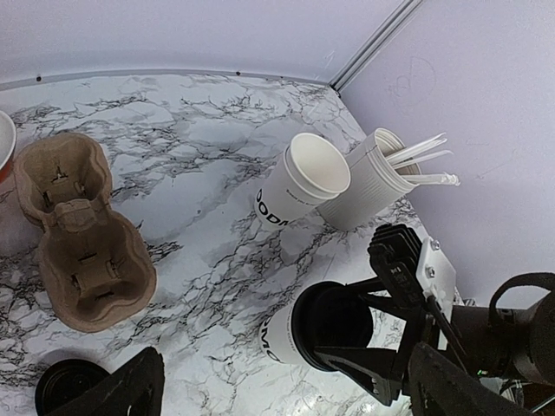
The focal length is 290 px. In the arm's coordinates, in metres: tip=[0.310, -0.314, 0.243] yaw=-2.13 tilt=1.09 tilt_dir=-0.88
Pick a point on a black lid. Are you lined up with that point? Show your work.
Black lid: pixel (70, 377)
Where the gripper would land if lowered vertically: (170, 369)
Error right in the image ≈ -0.102 m
Error up in the image ≈ -0.027 m
Image right, in the arm's axes = (cos(yaw), sin(yaw)) = (cos(-2.13), sin(-2.13)) = (-0.531, -0.848)
Image up, in the arm's axes = (-sin(yaw), cos(yaw)) = (0.848, -0.531)
Move = error right × image right + error up × image up = -0.102 × (-0.531, -0.848) + (-0.027) × (0.848, -0.531) = (0.031, 0.101) m
Target = tip + move = (0.310, -0.314) + (0.031, 0.101) = (0.341, -0.213) m
Distance to move = √(0.031² + 0.101²) = 0.106 m
Lined up (within 0.02 m)? 0.106 ≥ 0.02, so no
